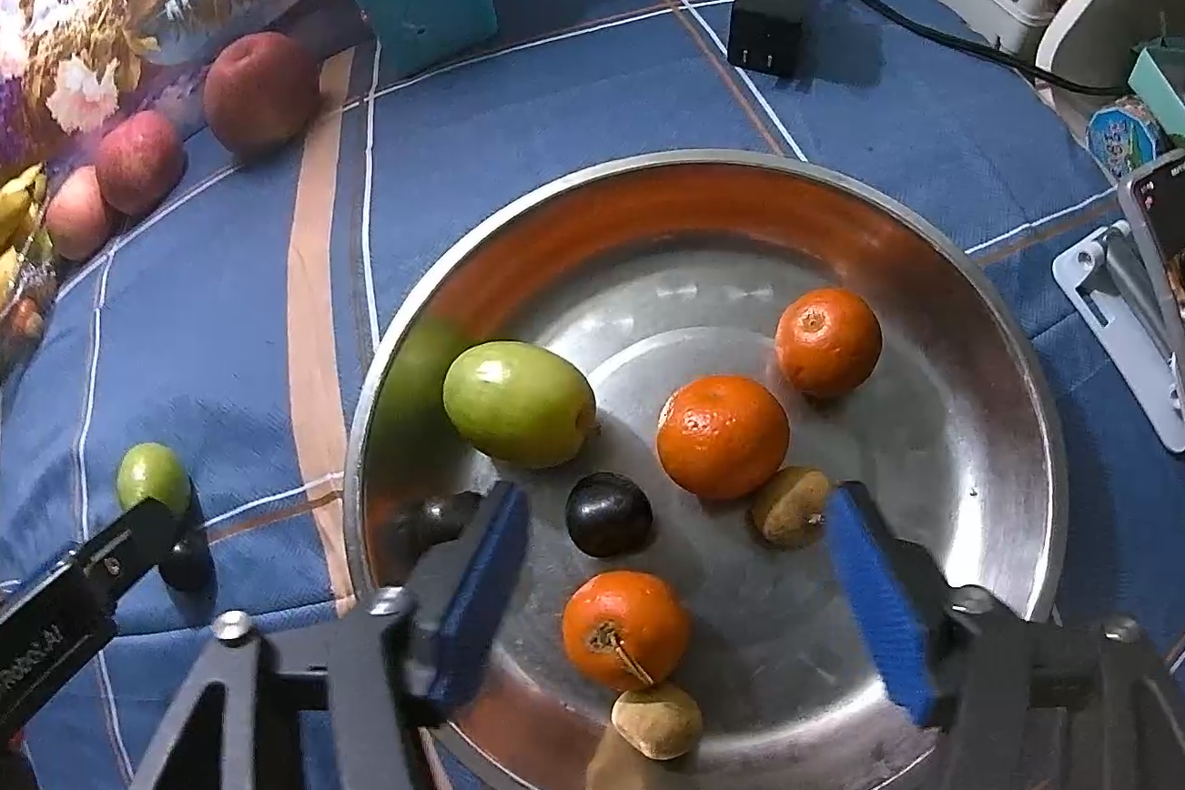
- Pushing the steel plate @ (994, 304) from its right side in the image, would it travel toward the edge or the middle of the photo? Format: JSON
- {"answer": "the middle"}
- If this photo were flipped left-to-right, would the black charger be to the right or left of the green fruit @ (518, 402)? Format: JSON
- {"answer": "left"}
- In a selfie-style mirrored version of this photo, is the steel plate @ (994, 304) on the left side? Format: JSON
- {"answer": "yes"}
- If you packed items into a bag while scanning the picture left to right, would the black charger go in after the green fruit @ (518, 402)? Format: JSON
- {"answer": "yes"}
